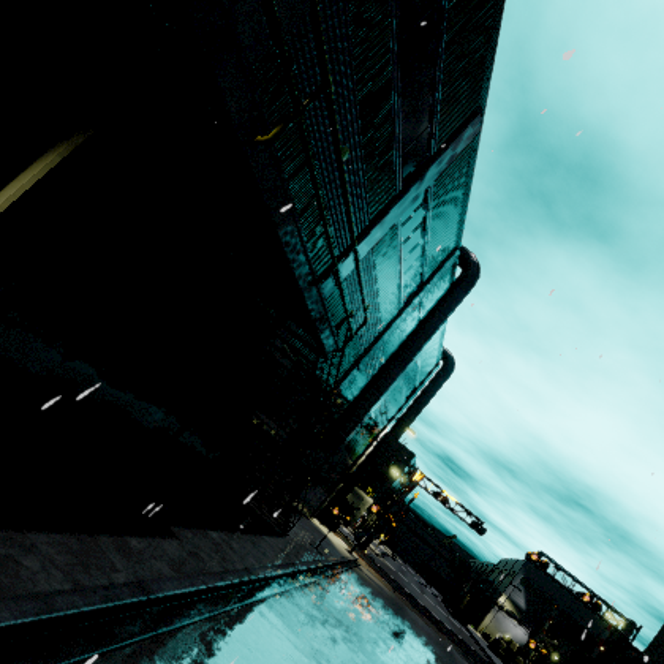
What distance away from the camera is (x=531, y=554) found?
32985 millimetres

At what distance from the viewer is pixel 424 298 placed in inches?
996

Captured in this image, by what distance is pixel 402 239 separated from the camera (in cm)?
1853

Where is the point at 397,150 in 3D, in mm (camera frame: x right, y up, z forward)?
(1897, 4969, 14524)

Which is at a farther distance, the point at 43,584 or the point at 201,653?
the point at 201,653

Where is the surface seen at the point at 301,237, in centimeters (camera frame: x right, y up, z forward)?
(-39, 129, 726)

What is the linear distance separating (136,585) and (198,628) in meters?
1.57

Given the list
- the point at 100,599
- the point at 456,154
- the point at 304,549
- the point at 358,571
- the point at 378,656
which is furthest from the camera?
the point at 358,571

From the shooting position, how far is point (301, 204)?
12390 millimetres

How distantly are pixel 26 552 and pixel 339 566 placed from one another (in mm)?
22327

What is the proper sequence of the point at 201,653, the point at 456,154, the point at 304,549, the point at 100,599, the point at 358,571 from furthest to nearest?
the point at 358,571
the point at 304,549
the point at 456,154
the point at 201,653
the point at 100,599

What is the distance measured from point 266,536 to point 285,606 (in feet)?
15.8

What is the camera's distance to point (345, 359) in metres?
21.4

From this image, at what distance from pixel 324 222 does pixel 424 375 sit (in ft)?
104

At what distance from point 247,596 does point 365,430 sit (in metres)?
23.2

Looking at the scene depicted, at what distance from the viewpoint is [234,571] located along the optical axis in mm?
10435

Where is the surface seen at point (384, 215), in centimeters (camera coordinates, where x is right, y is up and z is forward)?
(169, 350, 1579)

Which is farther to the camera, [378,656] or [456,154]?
[456,154]

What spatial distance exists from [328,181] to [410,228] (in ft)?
22.5

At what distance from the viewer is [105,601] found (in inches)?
226

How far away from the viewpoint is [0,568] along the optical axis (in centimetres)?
501

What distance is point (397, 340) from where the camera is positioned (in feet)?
85.5

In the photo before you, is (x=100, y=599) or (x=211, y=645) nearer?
(x=100, y=599)
